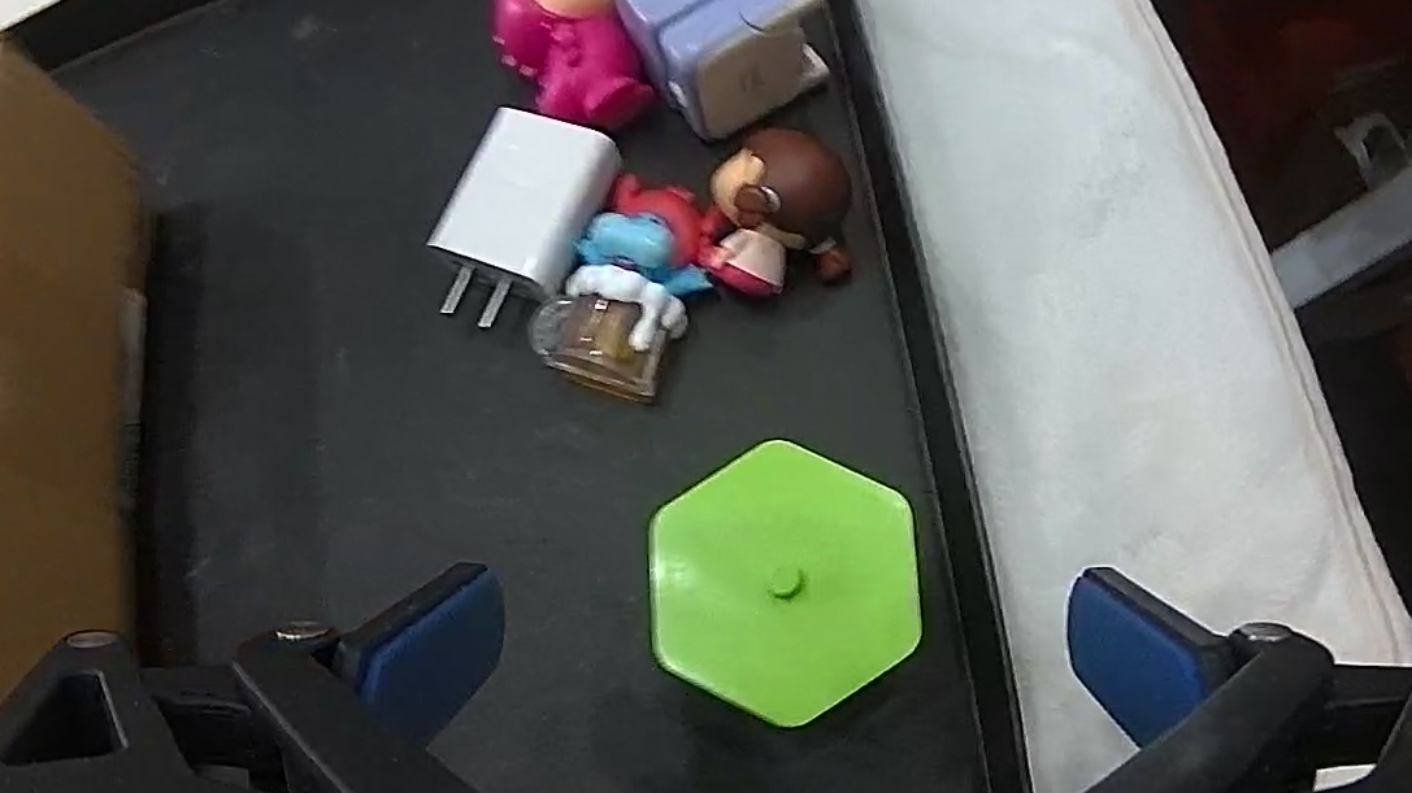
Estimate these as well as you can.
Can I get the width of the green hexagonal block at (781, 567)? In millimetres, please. About 55 mm.
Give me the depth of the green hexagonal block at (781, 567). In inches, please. About 6.9 in.
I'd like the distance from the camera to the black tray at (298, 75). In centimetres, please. The depth is 29.2 cm.
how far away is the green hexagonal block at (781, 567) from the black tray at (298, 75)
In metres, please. Straight line: 0.242 m.
